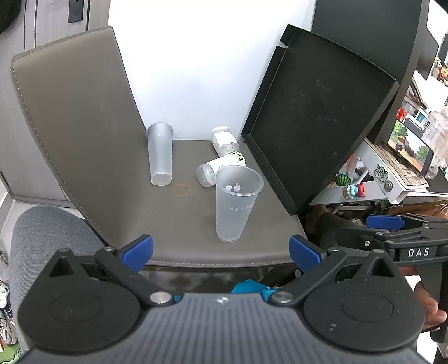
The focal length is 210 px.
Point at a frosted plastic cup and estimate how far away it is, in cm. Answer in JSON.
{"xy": [159, 134], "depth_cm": 54.6}
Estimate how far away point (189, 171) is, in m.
0.55
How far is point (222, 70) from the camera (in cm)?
49.6
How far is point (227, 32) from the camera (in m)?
0.41
